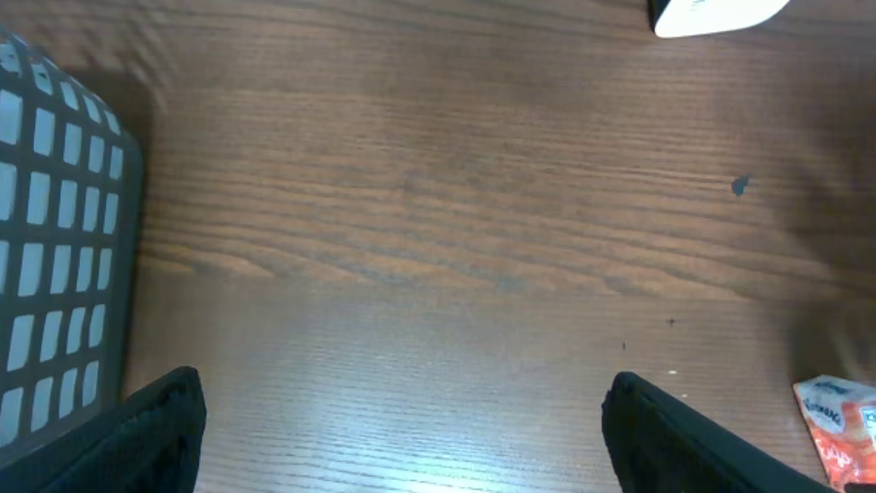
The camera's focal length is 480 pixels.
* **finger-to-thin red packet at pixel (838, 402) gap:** 342 mm
